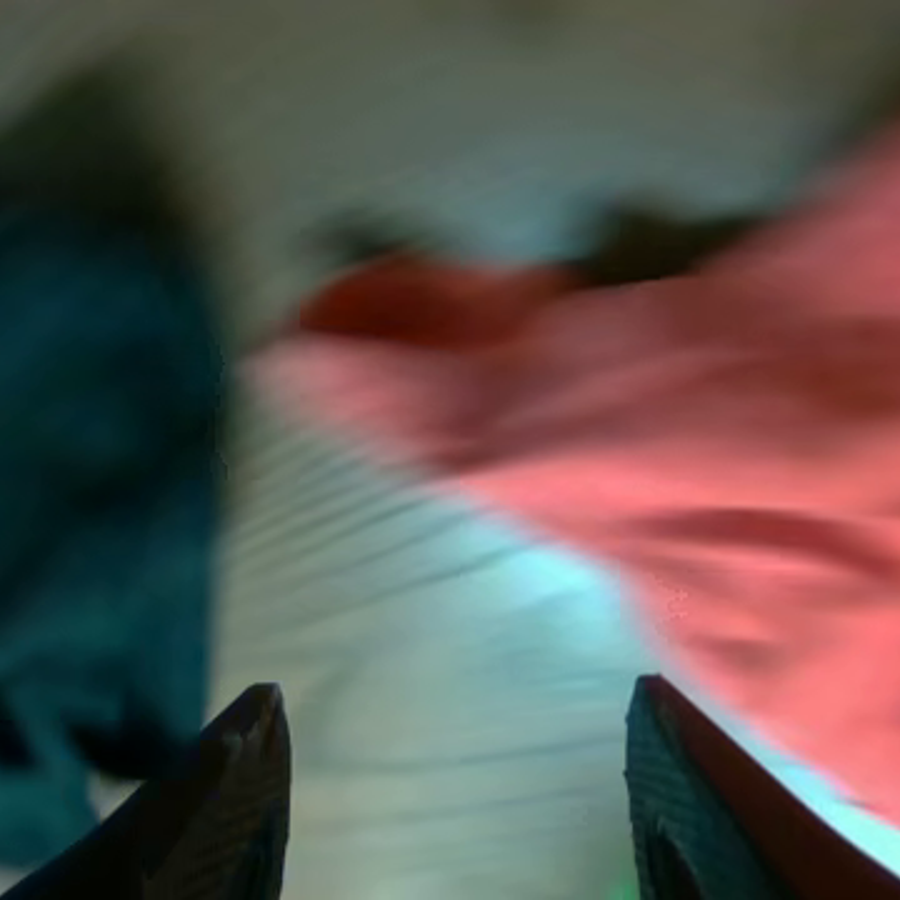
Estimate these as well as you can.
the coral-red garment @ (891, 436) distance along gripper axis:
4.9 centimeters.
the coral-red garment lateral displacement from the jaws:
Right 7.1 centimeters.
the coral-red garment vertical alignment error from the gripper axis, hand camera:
Up 1.8 centimeters.
